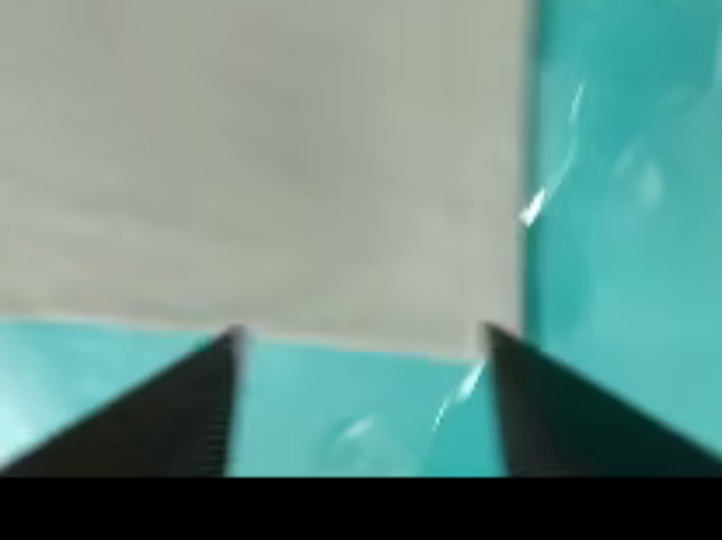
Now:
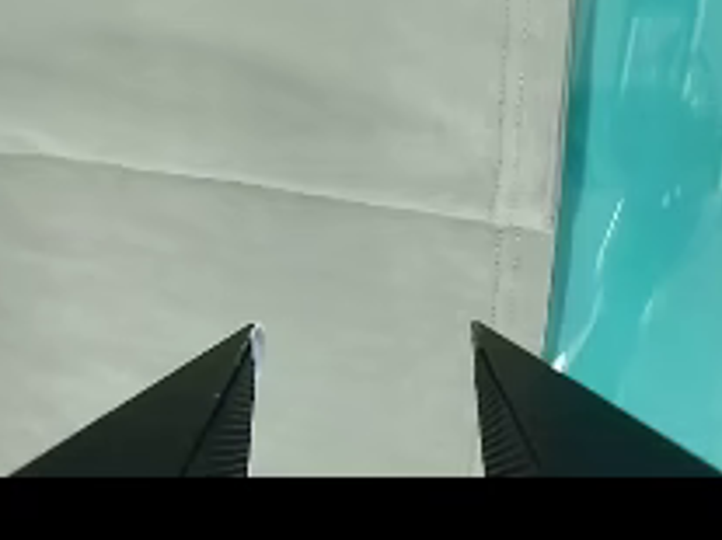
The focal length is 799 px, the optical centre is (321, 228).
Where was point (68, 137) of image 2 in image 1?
out of view
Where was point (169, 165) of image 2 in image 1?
out of view
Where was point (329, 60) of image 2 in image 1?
out of view
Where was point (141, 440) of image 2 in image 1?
on the gripper
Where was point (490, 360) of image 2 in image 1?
on the gripper
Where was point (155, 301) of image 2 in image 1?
[3, 30]
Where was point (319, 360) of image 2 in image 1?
[197, 63]
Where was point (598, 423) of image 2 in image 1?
on the gripper
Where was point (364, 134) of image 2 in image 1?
out of view
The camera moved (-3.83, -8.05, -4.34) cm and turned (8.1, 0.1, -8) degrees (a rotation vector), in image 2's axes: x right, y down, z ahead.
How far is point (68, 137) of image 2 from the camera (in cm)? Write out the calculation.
In image 1: out of view, so can't triangulate
Depth ≈ 34.3 cm
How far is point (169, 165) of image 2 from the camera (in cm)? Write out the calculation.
In image 1: out of view, so can't triangulate
Depth ≈ 33.2 cm
